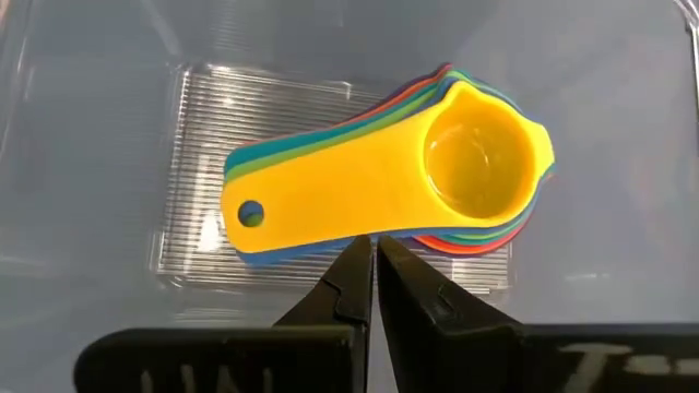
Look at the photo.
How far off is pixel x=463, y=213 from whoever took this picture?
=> approx. 13.9 centimetres
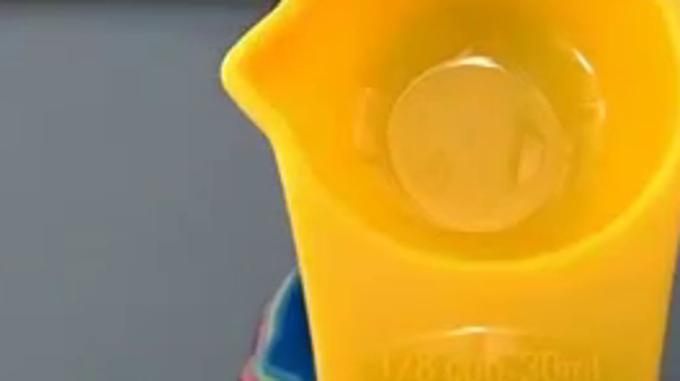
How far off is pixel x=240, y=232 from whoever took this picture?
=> approx. 36.1 centimetres
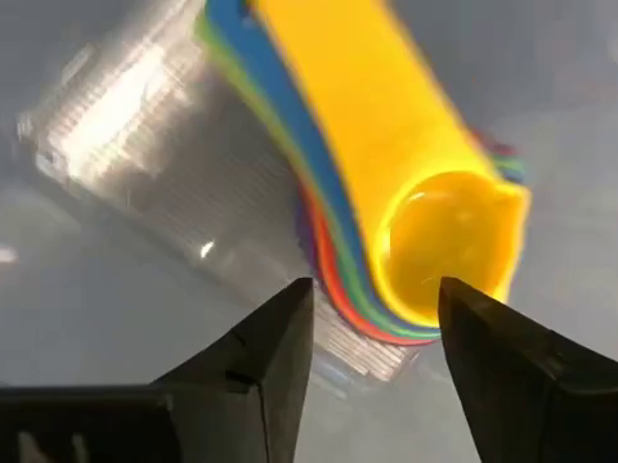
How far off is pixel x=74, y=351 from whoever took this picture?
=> approx. 18.7 centimetres
